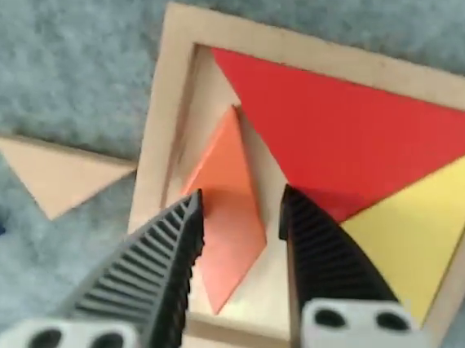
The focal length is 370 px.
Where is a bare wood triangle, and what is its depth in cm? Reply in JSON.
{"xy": [59, 173], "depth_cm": 12.5}
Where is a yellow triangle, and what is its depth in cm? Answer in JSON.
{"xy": [414, 238], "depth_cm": 13.2}
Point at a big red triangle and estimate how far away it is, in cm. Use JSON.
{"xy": [339, 134], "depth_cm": 12.2}
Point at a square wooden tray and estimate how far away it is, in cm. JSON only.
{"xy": [153, 156], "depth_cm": 12.7}
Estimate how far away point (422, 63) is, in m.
0.124
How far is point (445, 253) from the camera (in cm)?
13.4
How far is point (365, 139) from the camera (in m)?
0.123
